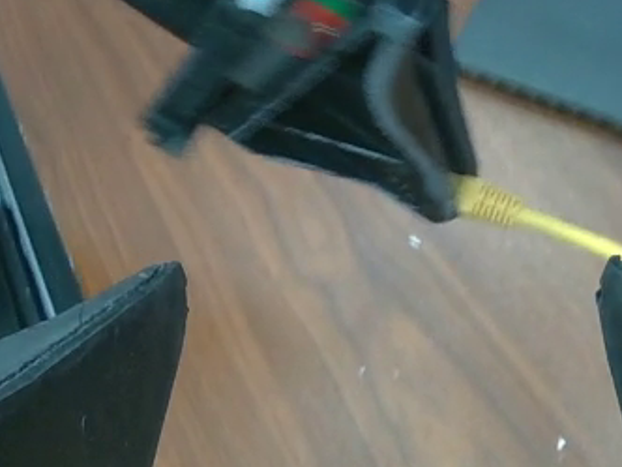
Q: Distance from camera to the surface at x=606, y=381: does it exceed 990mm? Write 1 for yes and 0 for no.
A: 0
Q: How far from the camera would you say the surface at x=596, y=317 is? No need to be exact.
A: The surface at x=596, y=317 sits about 42cm away.
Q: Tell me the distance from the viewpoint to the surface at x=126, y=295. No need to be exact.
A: Depth: 12cm.
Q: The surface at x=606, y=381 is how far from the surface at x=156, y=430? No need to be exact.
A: About 34cm, straight-line.
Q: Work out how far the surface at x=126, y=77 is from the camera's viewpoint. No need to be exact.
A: The surface at x=126, y=77 sits about 62cm away.
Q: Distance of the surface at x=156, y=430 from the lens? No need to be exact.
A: 14cm or so.
